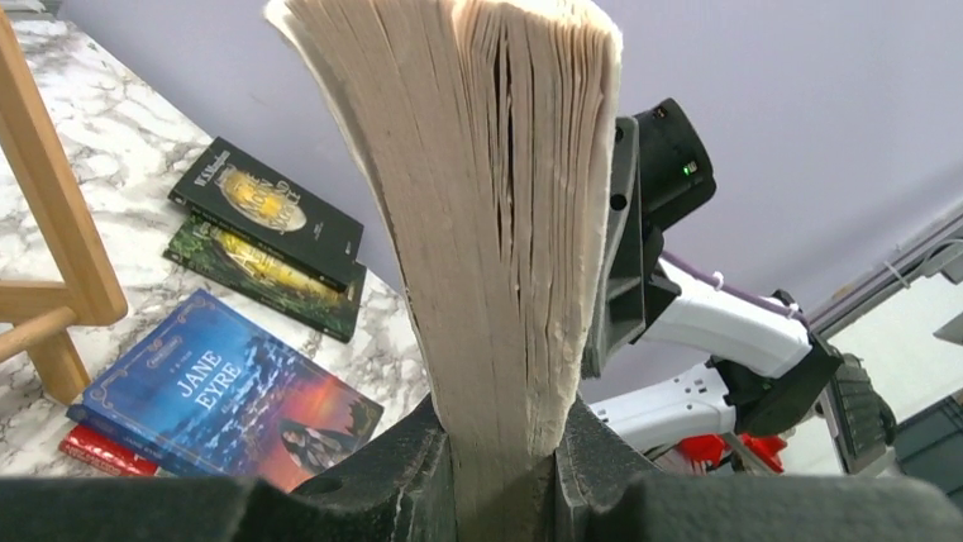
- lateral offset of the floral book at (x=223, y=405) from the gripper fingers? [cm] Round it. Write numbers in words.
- left by twenty-six centimetres
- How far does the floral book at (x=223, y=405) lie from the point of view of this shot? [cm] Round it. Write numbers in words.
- forty-six centimetres
